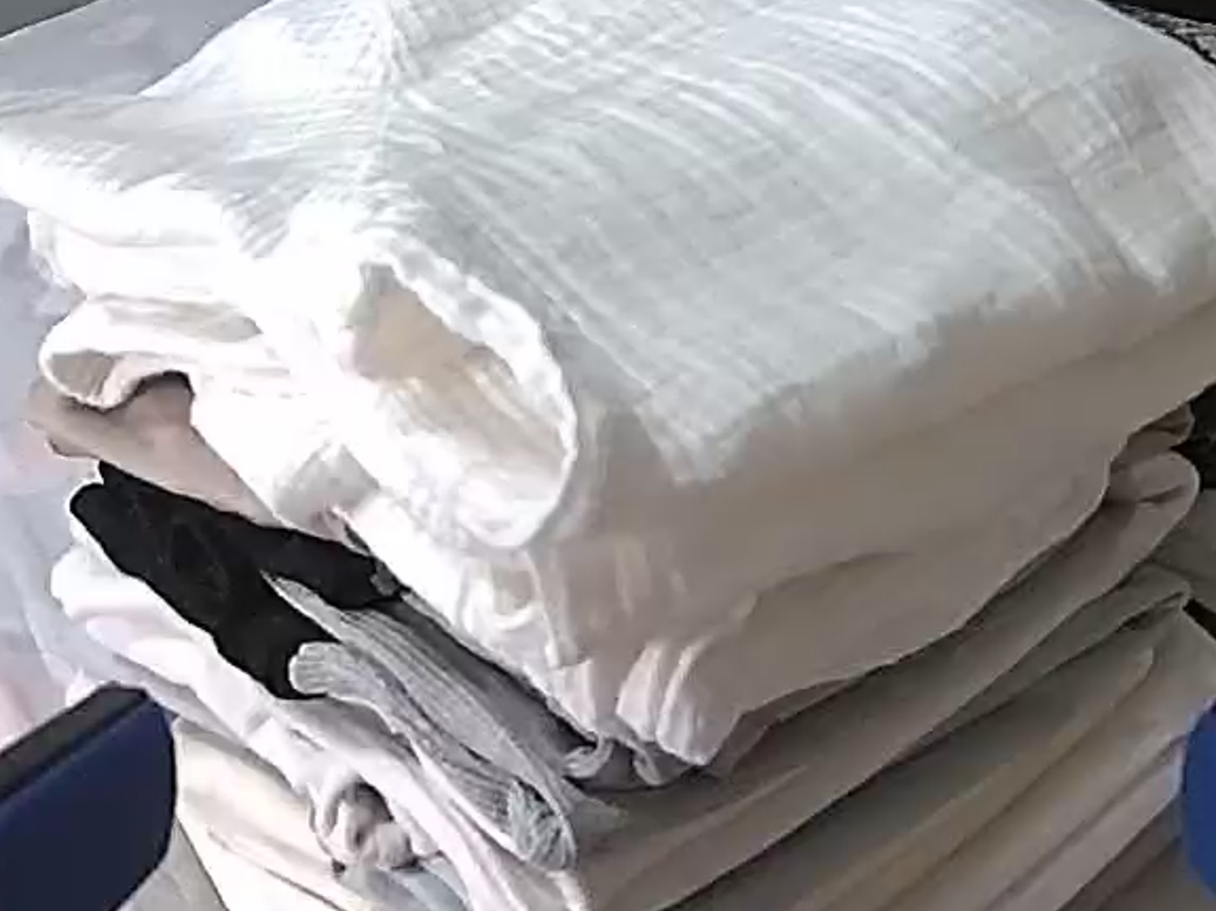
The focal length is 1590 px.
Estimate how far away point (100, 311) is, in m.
0.383
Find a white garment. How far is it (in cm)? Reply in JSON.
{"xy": [601, 227], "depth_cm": 29.5}
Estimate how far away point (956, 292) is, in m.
0.289
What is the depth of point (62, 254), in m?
0.383
